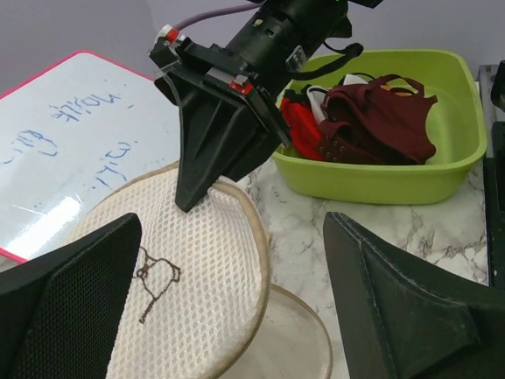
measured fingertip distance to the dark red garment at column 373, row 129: 40.1 cm
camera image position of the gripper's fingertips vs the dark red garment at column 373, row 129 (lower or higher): lower
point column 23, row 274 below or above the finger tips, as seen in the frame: below
